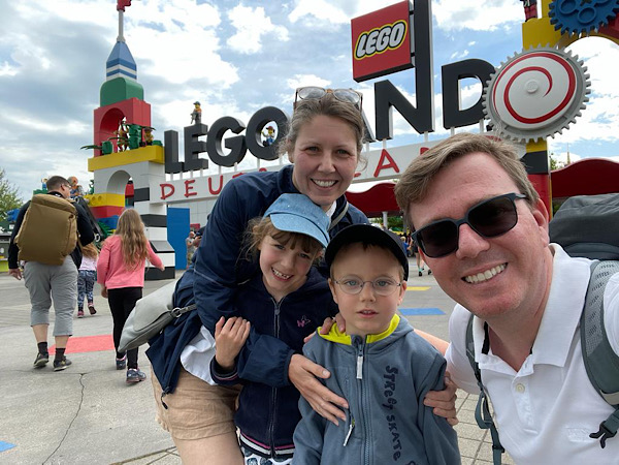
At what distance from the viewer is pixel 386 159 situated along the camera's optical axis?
12555 millimetres

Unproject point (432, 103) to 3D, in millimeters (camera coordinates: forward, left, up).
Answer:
(12117, -3694, 3849)

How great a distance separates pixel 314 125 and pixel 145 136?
56.2 ft

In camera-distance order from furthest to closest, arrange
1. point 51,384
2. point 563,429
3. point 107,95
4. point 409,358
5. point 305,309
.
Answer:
point 107,95, point 51,384, point 305,309, point 409,358, point 563,429

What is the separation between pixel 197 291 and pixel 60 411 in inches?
105

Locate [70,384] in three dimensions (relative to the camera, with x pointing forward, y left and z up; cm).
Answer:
(410, 242, -154)

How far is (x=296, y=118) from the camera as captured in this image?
1851mm

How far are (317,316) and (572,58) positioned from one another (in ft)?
24.6

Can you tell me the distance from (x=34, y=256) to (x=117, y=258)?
855 millimetres

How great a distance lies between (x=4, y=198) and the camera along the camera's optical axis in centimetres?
3325

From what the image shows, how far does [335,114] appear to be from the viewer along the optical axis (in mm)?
1772

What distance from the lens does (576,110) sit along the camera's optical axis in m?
7.01

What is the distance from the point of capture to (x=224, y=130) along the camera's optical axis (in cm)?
1617

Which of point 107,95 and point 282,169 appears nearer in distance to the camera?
point 282,169

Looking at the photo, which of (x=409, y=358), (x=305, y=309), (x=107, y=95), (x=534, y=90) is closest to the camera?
(x=409, y=358)

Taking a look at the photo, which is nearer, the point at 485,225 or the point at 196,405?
the point at 485,225

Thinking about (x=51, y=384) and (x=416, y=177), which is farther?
(x=51, y=384)

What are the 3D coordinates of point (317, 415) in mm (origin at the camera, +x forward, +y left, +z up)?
(1569, -30, -711)

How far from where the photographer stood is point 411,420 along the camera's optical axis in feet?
4.74

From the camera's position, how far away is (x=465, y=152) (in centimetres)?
123

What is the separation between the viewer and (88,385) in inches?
160

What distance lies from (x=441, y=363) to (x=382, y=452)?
38cm

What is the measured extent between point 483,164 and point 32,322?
5221 millimetres
